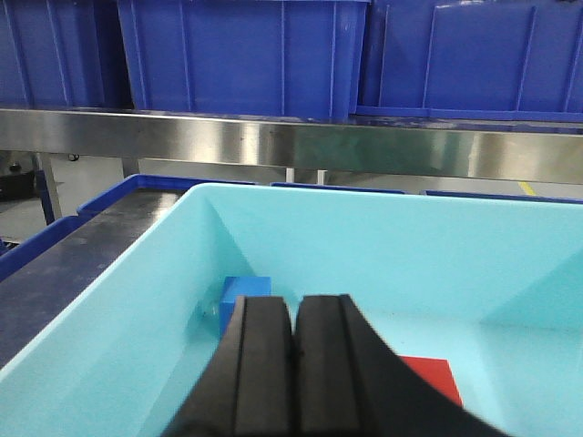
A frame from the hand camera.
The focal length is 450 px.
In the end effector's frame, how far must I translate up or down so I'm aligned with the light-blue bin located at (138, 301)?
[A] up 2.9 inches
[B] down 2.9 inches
[B] down 2.9 inches
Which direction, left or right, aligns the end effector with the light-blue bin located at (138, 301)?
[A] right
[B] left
[B] left
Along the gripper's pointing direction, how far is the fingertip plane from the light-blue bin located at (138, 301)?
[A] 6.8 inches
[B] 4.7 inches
[B] 4.7 inches
